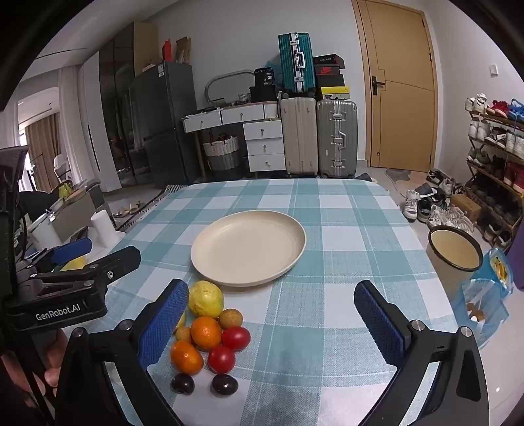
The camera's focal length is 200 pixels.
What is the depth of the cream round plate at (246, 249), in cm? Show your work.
Physical span ≈ 19.3 cm
Opposite edges: (191, 258), (306, 238)
Span in the image = √((306 - 191)² + (258 - 238)²) = 117 px
Distance from the camera = focal length · physical span / span in the image = 200 · 19.3 / 117 = 33.0 cm
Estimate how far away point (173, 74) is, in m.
1.415
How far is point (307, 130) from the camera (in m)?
1.537
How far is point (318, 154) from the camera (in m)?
1.655
